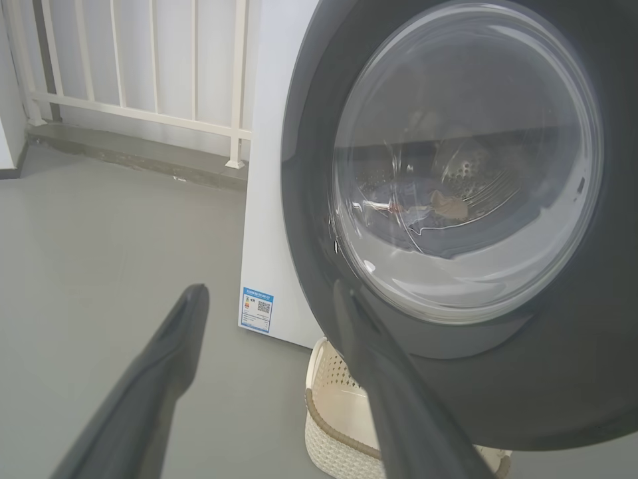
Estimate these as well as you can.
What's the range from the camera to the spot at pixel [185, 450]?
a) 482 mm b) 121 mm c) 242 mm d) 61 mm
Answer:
a
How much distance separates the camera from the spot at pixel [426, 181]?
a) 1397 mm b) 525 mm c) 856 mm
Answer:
b
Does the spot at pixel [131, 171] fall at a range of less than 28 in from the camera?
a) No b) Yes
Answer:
a
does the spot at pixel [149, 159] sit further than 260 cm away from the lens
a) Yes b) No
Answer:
b
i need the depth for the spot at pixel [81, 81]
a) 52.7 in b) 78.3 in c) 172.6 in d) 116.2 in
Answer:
a
